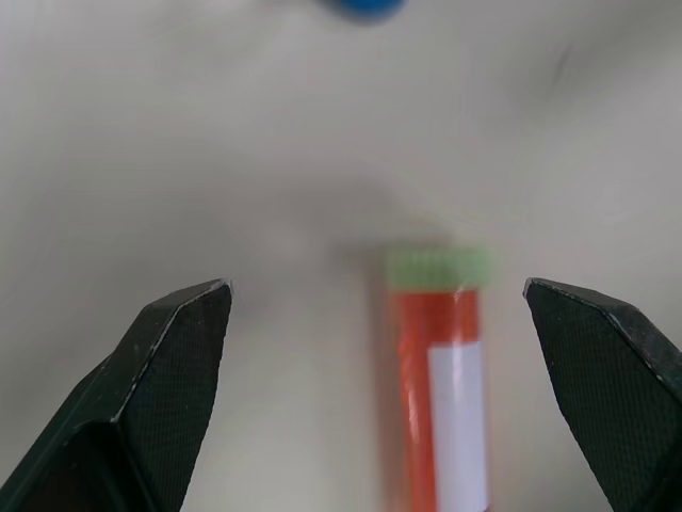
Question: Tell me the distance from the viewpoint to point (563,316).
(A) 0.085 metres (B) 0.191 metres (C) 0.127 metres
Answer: A

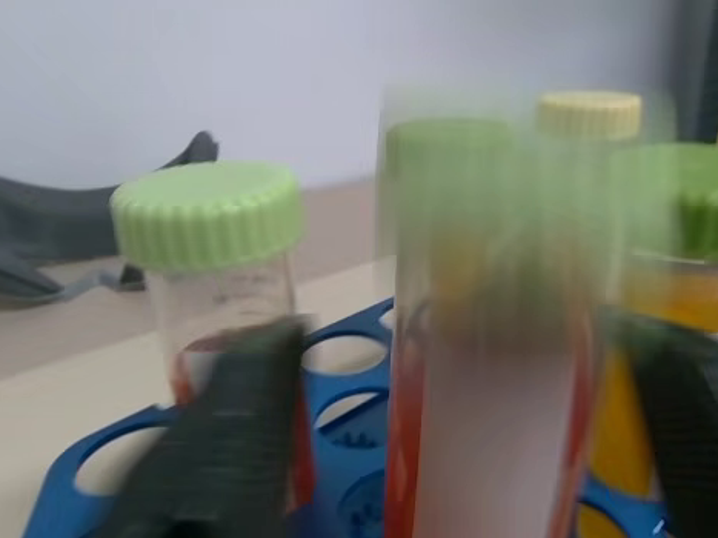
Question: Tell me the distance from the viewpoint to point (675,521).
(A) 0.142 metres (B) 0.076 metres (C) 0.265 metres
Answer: B

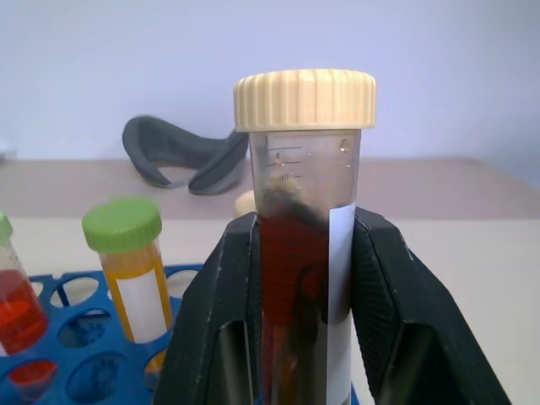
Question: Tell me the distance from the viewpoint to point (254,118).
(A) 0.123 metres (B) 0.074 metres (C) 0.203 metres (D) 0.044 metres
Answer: B

